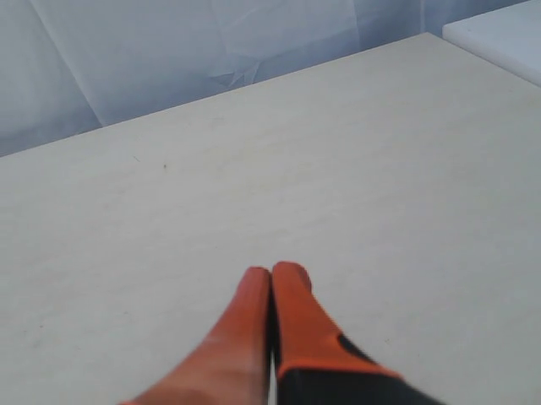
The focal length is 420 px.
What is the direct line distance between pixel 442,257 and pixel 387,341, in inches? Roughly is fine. 3 in.
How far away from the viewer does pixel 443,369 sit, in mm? 255 mm.
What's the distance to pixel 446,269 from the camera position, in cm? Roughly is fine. 31 cm.
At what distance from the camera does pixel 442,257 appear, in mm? 321 mm.
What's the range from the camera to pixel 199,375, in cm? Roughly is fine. 7 cm.
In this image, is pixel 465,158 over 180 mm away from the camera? Yes.
